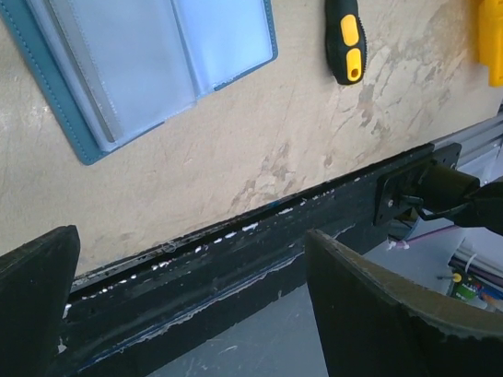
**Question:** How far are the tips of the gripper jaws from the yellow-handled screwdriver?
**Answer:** The yellow-handled screwdriver lies roughly 0.232m from the fingertips.

